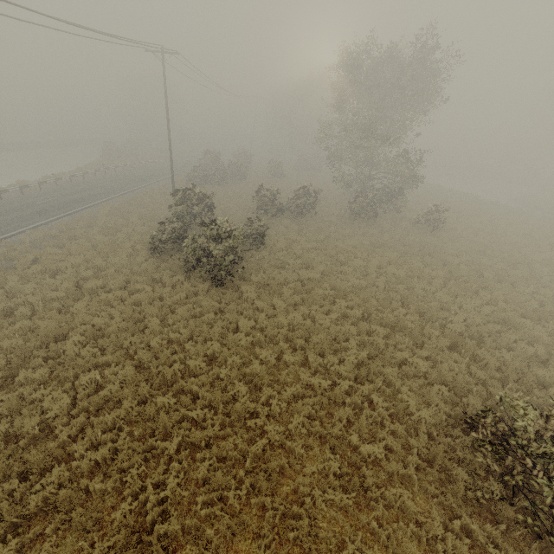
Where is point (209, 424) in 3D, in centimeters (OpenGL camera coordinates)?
(-188, -408, -766)

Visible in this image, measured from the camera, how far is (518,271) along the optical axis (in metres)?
17.1

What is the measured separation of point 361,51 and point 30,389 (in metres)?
28.1

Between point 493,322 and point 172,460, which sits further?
point 493,322

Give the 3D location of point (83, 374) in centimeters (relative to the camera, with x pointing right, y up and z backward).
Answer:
(-614, -309, -879)

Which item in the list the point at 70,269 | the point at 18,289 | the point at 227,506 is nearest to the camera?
the point at 227,506

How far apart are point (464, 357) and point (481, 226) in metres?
20.4

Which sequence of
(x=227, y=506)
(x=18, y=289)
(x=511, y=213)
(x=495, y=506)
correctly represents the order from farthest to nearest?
(x=511, y=213) → (x=18, y=289) → (x=495, y=506) → (x=227, y=506)

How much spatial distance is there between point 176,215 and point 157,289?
6.41m

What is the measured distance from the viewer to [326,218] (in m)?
24.2

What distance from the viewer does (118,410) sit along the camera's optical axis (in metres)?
7.43

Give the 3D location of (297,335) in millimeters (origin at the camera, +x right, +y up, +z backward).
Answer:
(804, -2309, -10945)

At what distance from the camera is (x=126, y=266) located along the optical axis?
15.4m

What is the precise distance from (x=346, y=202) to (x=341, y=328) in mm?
21248

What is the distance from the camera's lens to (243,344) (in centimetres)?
1014

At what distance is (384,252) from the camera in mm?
18922

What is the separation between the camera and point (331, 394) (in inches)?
340

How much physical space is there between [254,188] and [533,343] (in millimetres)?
29070

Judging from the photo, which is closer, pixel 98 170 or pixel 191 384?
pixel 191 384

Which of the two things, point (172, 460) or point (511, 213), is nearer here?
point (172, 460)

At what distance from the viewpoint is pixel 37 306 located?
1166 centimetres

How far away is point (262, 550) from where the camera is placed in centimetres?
521
